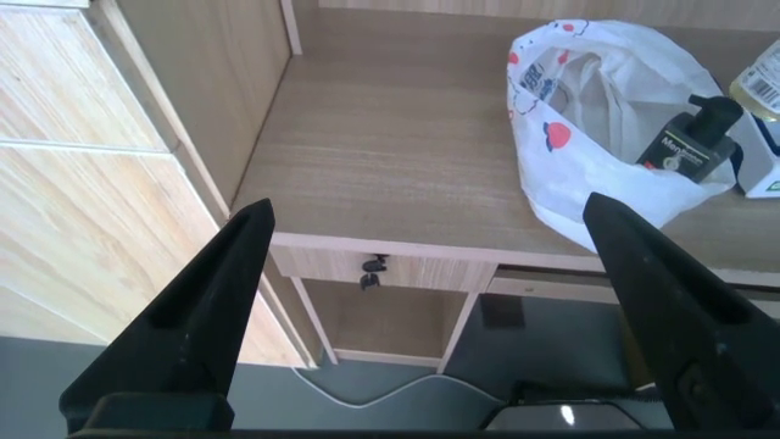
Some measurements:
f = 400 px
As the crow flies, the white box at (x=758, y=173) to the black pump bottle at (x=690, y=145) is 0.136 m.
